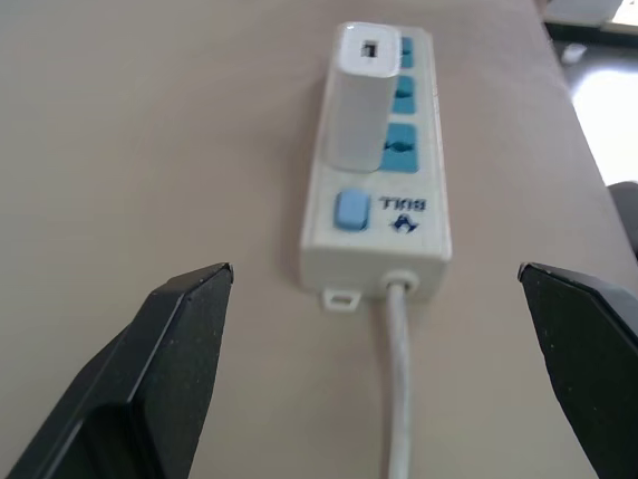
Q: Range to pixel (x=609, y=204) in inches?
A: 9.1 in
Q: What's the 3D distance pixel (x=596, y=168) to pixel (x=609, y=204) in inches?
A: 1.1 in
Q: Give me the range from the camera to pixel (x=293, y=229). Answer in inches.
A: 8.6 in
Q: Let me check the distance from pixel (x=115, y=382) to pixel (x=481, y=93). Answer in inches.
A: 11.3 in
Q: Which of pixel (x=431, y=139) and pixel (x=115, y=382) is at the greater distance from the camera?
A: pixel (x=431, y=139)
